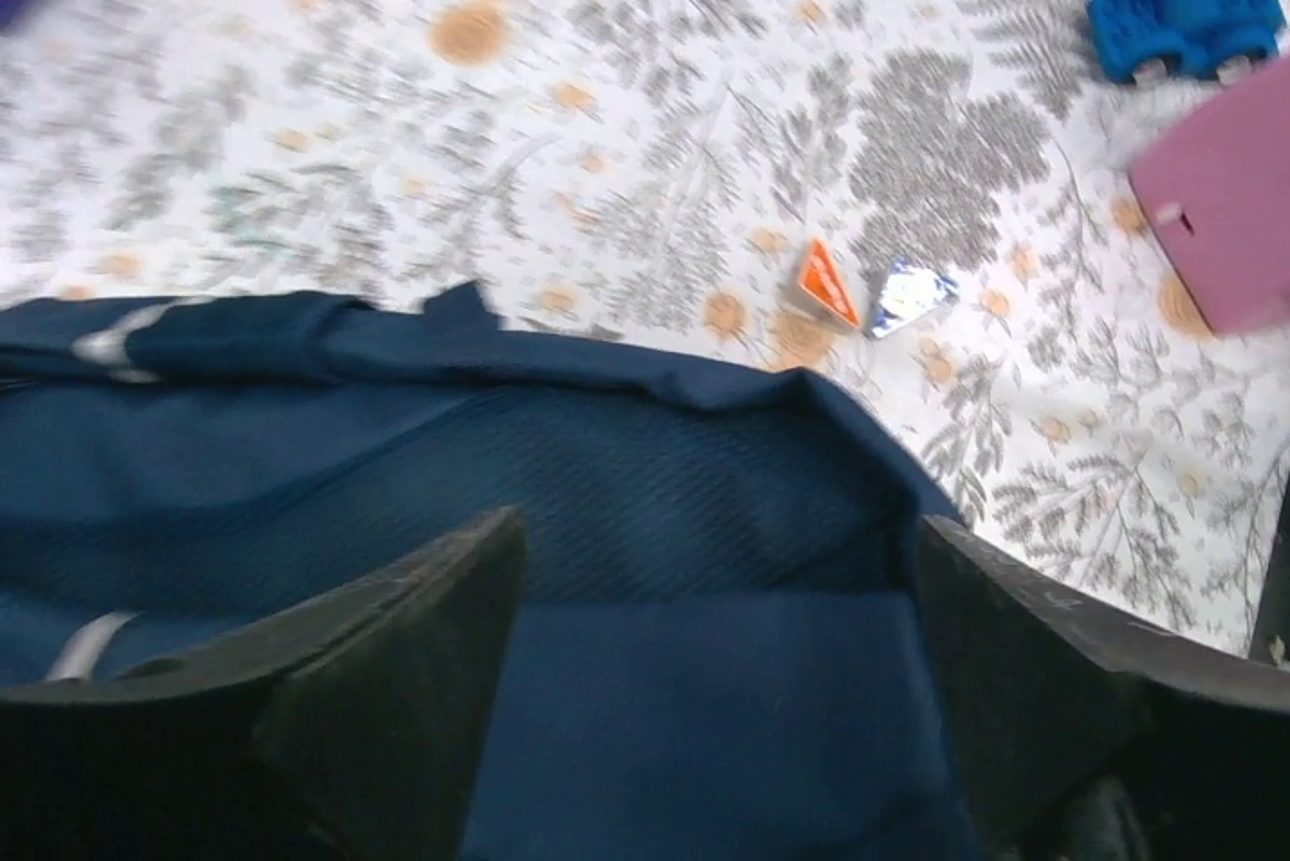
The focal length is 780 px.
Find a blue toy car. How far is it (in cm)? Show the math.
Position in the image: (1166, 35)
Opposite edges: (1094, 39), (1274, 39)
Apparent span = 1274 - 1094 = 180 px
Physical span ≈ 8.9 cm
Distance from the camera = focal length * physical span / apparent span = 780 * 8.9 / 180 = 38.6 cm
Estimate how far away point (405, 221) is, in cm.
38.0
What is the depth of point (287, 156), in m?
0.386
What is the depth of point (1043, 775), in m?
0.089
